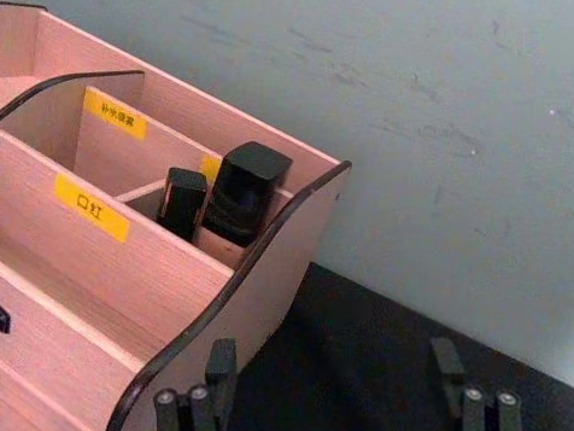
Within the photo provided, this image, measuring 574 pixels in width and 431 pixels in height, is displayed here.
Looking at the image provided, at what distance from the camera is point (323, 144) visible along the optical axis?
1.352ft

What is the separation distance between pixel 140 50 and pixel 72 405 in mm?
331

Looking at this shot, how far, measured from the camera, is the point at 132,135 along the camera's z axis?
29.5 cm

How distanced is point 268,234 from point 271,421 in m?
0.129

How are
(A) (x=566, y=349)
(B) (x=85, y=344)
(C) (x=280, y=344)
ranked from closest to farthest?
(B) (x=85, y=344), (C) (x=280, y=344), (A) (x=566, y=349)

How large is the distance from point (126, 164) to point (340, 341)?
7.91 inches

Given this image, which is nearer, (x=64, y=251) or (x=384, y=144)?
(x=64, y=251)

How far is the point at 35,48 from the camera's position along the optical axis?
38.1cm

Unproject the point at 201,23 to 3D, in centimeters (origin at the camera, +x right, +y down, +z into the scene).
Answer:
(-7.3, -16.5, 40.6)

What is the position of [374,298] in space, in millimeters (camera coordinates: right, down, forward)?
(79, 75, 426)

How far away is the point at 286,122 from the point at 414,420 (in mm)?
256

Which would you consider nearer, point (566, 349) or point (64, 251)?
point (64, 251)

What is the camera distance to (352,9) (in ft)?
1.185

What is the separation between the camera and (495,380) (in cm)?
39.2

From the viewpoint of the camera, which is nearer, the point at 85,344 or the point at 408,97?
the point at 85,344

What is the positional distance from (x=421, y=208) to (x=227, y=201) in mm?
226

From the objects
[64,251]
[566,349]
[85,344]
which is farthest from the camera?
[566,349]

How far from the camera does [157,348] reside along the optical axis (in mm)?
247

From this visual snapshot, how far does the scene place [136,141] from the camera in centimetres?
29.5

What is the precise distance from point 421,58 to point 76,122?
252 mm

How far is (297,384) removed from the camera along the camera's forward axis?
1.026 feet

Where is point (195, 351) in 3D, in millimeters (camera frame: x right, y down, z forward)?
(-37, 56, 200)

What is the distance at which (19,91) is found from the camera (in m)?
0.361
